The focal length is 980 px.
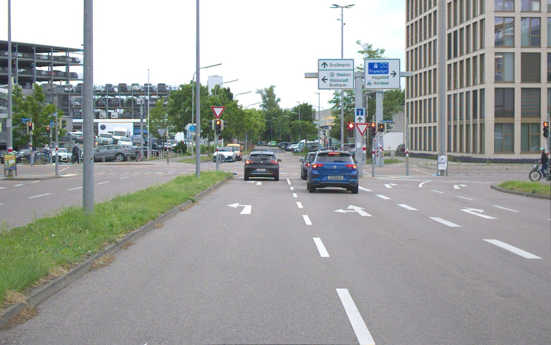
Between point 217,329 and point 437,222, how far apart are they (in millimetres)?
13474

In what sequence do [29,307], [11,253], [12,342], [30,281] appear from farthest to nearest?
1. [11,253]
2. [30,281]
3. [29,307]
4. [12,342]

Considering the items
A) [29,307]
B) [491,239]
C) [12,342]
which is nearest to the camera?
[12,342]

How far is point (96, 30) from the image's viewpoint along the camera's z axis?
17.1m

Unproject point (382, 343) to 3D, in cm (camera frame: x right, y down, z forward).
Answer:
(86, 137, 779)

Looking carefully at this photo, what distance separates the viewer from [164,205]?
2219 centimetres

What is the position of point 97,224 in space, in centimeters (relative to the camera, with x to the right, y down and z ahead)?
(-269, 84, 1502)

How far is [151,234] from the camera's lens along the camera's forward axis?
54.8 ft

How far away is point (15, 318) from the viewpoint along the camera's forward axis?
8323 mm

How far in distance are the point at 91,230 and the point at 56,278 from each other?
4.68 meters

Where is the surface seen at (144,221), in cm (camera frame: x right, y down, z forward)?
(-227, 92, 1735)

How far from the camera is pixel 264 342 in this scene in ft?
25.6

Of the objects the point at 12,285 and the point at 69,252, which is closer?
the point at 12,285

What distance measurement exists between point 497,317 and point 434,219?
530 inches

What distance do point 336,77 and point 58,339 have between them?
49.4 m

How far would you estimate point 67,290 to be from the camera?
1023 cm

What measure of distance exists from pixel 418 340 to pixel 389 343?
323mm

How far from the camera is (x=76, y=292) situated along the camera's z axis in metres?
10.3

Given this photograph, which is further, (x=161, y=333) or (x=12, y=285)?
(x=12, y=285)

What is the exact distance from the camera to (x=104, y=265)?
12.3 meters

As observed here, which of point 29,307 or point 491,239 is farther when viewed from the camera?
point 491,239

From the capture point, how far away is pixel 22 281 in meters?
9.06

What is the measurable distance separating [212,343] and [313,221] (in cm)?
1303
